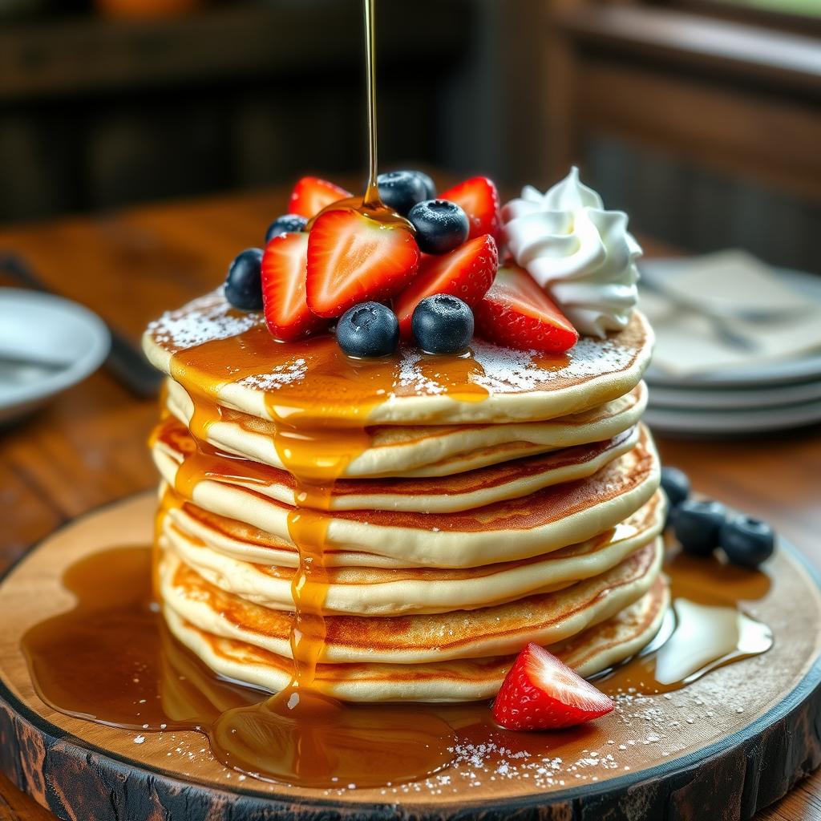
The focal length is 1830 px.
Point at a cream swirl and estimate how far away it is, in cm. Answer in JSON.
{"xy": [576, 252], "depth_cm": 50.1}
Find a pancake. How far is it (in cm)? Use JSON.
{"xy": [385, 383], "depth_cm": 44.9}
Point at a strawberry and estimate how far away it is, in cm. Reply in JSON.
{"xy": [546, 694], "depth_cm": 44.7}
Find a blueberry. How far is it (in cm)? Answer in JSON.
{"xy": [442, 324], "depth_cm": 45.7}
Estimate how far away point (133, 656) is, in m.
0.493
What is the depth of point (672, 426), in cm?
66.9
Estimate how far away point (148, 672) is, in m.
0.484
